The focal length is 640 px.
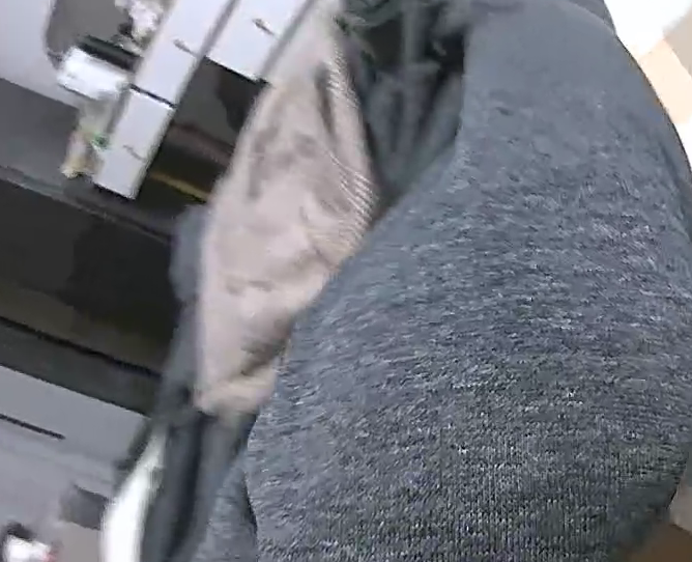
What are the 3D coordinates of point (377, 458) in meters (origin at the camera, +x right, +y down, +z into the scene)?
(0.004, 0.025, 0.087)

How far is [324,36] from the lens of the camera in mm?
339

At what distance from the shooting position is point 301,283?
0.353 m

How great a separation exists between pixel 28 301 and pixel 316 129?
226.2cm

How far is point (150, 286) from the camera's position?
7.195 feet

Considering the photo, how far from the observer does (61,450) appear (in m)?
2.838

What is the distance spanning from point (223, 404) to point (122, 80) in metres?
1.486

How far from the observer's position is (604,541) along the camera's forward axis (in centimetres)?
8.2

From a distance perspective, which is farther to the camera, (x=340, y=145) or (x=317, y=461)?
(x=340, y=145)

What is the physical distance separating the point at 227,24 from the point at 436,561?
1.653m

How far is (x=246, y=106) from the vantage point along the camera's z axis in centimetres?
187.0

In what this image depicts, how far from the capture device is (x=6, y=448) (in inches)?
105.78

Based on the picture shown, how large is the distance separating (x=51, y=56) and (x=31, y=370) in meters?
1.364

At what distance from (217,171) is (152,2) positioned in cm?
65.2

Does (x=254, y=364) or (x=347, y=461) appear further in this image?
(x=254, y=364)

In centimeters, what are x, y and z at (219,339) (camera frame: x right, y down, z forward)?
(-8.8, 3.9, 43.5)

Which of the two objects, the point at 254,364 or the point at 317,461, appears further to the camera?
the point at 254,364

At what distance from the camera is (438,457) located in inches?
3.33

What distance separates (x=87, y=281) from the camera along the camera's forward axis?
2.169 m

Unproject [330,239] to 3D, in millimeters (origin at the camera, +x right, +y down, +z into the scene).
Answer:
(-8, -22, 329)

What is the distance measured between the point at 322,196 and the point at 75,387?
8.581 feet
